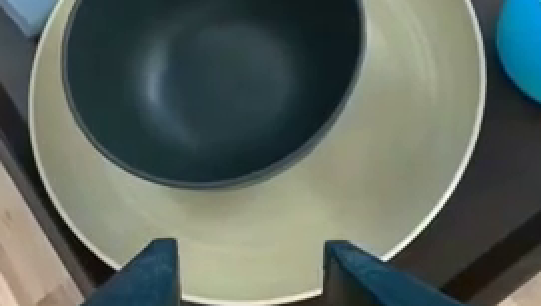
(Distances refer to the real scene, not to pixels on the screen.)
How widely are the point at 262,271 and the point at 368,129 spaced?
3.85 inches

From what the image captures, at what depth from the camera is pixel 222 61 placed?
1.210ft

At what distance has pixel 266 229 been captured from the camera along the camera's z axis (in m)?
0.358

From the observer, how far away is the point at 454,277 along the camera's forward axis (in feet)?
1.124

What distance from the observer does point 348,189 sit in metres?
0.359

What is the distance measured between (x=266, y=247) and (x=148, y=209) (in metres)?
0.069

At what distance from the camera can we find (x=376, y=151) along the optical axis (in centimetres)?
36.3

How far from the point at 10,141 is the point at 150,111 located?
96 mm

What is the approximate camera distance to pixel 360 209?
353mm

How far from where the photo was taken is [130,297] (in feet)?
0.268

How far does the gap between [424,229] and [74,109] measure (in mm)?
191

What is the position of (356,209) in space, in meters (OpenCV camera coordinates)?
(0.045, 0.030, 0.354)

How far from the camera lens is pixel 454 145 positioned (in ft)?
1.109

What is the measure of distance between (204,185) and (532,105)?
0.188 metres

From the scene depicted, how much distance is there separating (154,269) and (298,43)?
0.276m

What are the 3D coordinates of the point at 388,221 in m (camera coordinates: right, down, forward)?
(0.059, 0.035, 0.340)

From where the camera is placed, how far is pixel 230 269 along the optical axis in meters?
0.346

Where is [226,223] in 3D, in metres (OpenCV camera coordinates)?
(-0.025, 0.039, 0.361)
